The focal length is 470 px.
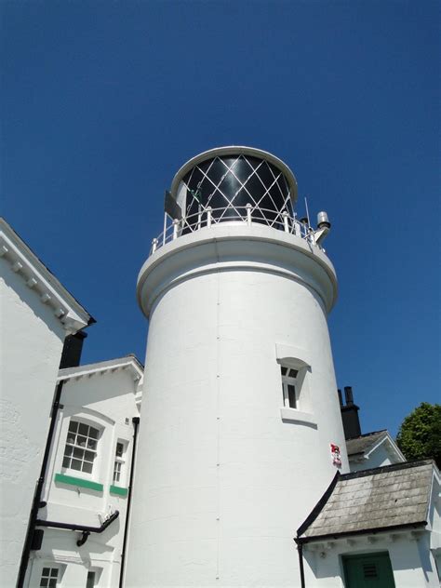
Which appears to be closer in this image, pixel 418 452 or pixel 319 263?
pixel 319 263

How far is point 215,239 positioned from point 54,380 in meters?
5.11

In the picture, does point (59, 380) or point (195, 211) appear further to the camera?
point (195, 211)

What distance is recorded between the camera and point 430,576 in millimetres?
7863

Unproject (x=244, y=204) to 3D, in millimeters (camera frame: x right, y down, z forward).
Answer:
(695, -2629, 13844)

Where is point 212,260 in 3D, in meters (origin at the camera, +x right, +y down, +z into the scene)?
(-0.20, -0.86, 12.24)

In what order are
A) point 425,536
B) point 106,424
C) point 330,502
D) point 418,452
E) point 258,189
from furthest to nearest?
point 418,452
point 258,189
point 106,424
point 330,502
point 425,536

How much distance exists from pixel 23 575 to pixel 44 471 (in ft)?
6.30

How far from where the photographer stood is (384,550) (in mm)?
8383

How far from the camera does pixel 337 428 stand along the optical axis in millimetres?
11461

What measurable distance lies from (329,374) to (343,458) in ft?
6.67

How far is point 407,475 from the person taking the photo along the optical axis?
923 cm

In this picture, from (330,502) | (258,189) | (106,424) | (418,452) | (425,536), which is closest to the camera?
(425,536)

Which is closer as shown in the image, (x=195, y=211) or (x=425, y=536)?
(x=425, y=536)

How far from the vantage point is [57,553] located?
960 centimetres

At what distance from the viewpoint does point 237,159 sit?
14.6 m

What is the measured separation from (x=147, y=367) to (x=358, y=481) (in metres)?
5.86

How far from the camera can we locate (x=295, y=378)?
1145cm

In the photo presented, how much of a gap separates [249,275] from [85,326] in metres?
4.17

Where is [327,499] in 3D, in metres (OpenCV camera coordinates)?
(2.27, 4.34, 9.99)

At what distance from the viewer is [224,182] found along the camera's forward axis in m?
14.2

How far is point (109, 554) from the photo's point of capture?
414 inches

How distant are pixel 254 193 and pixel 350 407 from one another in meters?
11.3
